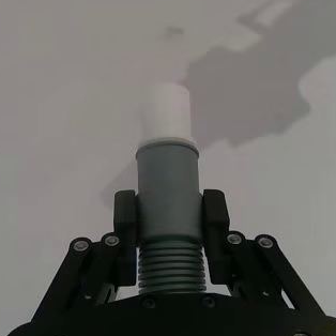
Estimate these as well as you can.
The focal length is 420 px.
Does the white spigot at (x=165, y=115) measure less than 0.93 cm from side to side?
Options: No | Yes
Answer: No
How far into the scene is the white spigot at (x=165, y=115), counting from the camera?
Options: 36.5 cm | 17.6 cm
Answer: 17.6 cm
